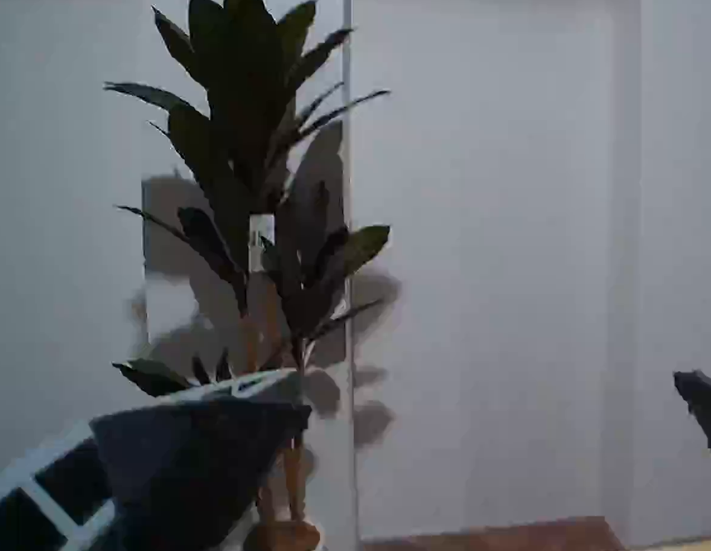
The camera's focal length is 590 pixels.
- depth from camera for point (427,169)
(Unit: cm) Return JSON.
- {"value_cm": 168.6}
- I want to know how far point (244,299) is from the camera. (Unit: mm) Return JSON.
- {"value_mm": 1443}
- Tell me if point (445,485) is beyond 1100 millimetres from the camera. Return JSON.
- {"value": true}
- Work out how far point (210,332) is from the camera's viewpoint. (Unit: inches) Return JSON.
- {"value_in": 62.2}
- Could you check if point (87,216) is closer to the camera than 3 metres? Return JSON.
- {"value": true}
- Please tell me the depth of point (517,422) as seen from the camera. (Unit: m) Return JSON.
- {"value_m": 1.811}
